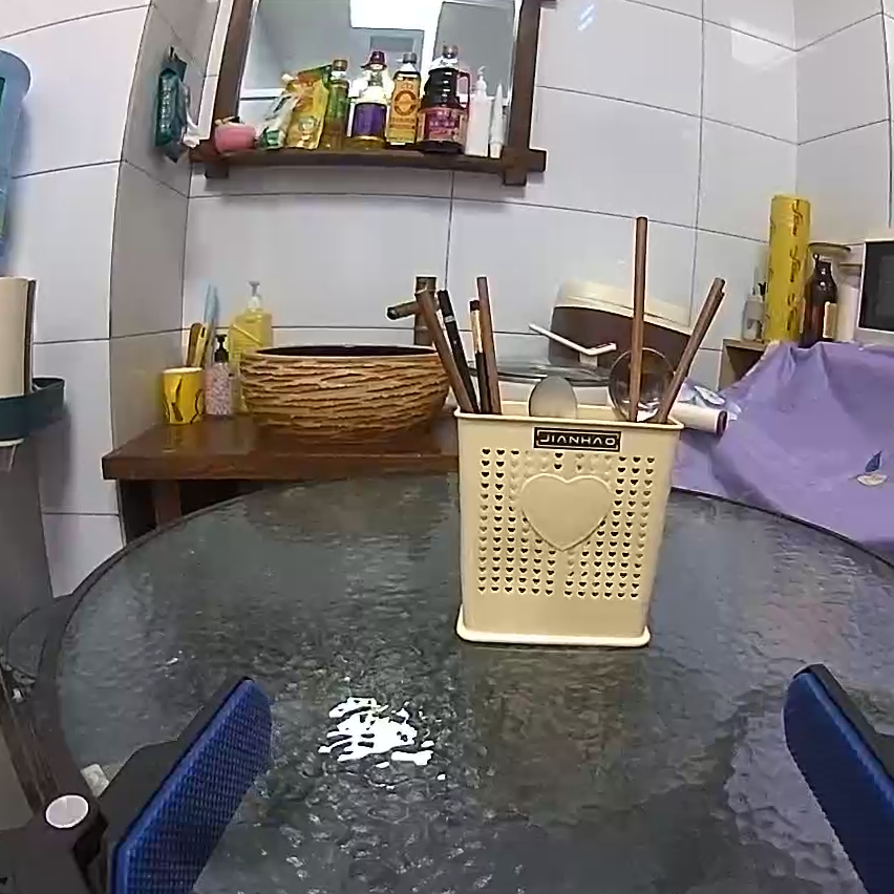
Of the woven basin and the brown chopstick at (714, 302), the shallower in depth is the brown chopstick.
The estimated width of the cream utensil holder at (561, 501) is 13.1cm.
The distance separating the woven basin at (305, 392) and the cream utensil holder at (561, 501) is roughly 68.4cm.
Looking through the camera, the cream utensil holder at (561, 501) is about 40.6cm away.
